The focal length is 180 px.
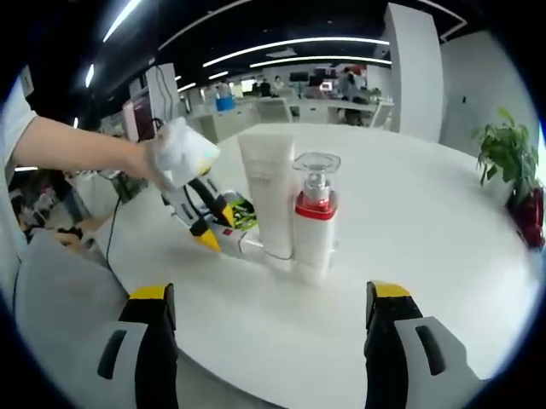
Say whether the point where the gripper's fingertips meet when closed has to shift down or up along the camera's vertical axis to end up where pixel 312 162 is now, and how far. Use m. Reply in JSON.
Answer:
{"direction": "up", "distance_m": 0.092}

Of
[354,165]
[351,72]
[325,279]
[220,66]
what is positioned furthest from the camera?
[220,66]

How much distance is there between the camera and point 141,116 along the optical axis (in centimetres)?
55.5

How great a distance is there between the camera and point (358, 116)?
282.0 centimetres

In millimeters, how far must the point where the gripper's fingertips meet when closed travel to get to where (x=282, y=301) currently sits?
110

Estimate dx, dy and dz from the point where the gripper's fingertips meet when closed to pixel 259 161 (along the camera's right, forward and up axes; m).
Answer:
(-0.021, 0.038, 0.097)

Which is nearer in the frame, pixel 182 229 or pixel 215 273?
pixel 215 273

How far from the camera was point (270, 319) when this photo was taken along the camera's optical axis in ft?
0.630

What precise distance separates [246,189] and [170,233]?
0.711 ft

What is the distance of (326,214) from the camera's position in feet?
0.502

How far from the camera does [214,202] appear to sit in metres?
0.283

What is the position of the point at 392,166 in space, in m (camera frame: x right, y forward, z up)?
(0.393, 0.479, 0.127)

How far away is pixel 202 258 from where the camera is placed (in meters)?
0.287

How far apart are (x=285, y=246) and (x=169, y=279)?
20.6 cm

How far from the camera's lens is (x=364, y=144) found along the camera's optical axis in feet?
2.168

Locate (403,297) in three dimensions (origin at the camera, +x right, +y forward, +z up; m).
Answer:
(0.071, 0.068, -0.050)

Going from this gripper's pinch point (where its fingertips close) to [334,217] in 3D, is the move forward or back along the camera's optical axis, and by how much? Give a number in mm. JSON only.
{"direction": "forward", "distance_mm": 33}

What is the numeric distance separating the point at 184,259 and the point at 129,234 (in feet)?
0.741

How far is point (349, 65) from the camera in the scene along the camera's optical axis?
3100 millimetres

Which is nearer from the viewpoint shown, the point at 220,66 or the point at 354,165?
the point at 354,165

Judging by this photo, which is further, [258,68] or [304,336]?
[258,68]

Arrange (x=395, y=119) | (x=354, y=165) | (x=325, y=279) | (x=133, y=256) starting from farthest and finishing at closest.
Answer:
(x=395, y=119), (x=354, y=165), (x=133, y=256), (x=325, y=279)

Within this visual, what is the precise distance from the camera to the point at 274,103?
5.999ft

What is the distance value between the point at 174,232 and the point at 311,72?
4778 millimetres

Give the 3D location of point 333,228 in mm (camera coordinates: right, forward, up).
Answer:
(61, 167, -22)

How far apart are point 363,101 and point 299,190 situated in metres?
3.121

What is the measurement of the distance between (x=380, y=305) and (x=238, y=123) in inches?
113.56
